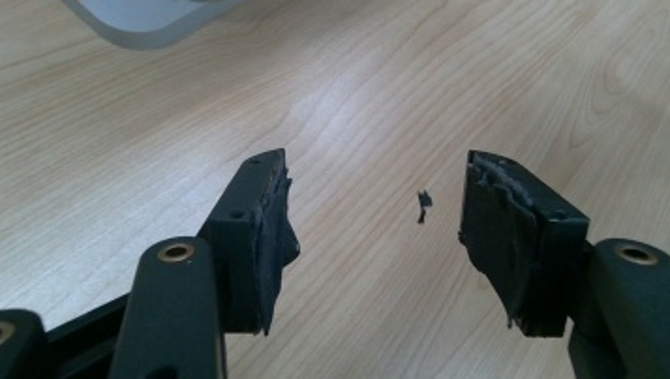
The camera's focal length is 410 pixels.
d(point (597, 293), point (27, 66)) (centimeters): 21.4
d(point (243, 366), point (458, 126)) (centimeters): 17.1
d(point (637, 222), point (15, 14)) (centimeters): 35.8
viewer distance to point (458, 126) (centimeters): 23.8
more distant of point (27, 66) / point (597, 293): point (27, 66)
